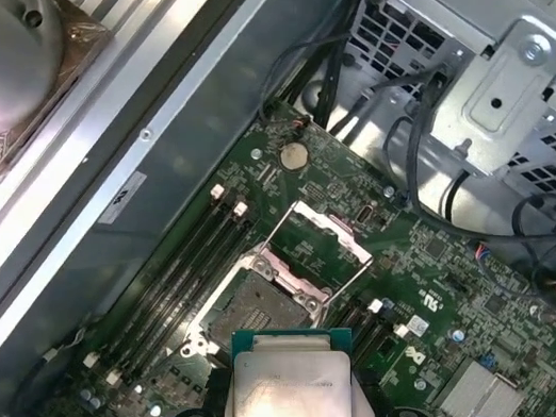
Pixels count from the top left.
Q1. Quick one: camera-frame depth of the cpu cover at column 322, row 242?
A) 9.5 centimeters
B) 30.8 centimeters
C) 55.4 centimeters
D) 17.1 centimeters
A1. B) 30.8 centimeters

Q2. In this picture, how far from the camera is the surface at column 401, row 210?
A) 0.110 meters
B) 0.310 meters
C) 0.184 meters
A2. B) 0.310 meters

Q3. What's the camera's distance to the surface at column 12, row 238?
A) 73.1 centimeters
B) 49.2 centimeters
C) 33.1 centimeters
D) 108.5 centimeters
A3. C) 33.1 centimeters

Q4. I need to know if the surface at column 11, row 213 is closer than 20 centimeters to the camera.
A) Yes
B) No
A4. B) No

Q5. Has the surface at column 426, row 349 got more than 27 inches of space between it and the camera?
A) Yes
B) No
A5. B) No

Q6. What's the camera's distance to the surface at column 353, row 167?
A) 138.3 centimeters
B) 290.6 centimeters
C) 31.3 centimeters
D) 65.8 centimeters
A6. C) 31.3 centimeters

